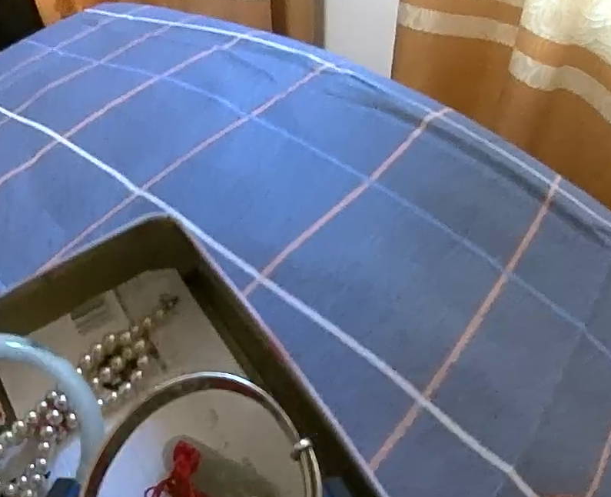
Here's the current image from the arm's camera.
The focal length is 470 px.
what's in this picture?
a box holding strings of beads, bangles and something red sits on a checked cloth, with curtains behind it.
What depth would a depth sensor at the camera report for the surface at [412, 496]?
15.5 cm
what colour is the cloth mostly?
it's mostly blue.
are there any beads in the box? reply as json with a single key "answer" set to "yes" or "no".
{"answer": "yes"}
